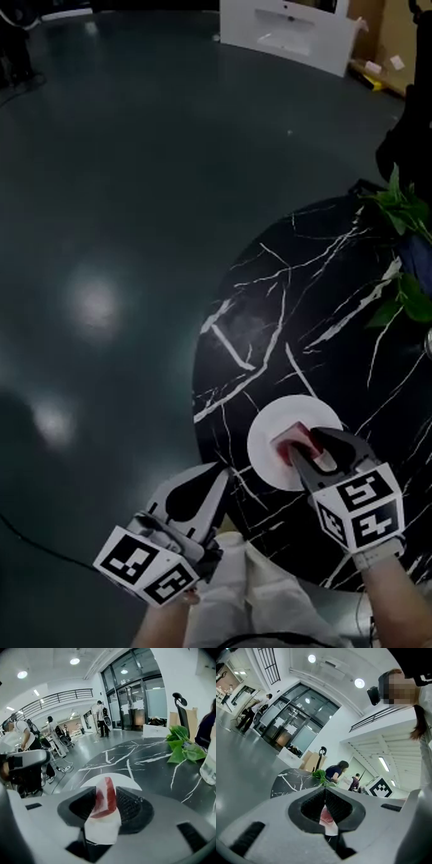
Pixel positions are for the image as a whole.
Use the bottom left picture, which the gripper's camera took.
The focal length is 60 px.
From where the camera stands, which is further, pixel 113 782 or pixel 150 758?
pixel 150 758

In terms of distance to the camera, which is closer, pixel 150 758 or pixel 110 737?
pixel 150 758

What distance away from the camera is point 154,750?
25.4 cm

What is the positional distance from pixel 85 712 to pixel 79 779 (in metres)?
6.133

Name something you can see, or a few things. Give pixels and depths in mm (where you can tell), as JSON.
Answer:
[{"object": "plate", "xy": [129, 781], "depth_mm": 147}, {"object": "meat", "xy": [106, 800]}]

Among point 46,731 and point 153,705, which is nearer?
point 153,705

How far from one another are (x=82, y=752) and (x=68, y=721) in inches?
166.08

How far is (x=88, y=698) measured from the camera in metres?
3.531

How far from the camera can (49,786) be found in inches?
43.57

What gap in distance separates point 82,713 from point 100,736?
124.71 inches

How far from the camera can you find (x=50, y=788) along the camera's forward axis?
106.9cm

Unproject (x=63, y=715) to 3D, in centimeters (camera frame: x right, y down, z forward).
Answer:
(-347.6, -321.2, 384.5)

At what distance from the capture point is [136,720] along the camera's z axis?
302.4 centimetres

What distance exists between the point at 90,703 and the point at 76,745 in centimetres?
341.3

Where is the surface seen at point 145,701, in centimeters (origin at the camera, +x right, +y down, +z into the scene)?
(174.9, -242.7, 213.5)

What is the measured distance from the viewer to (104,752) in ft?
1.054

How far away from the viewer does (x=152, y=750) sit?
10.00 inches

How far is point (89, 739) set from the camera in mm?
3519
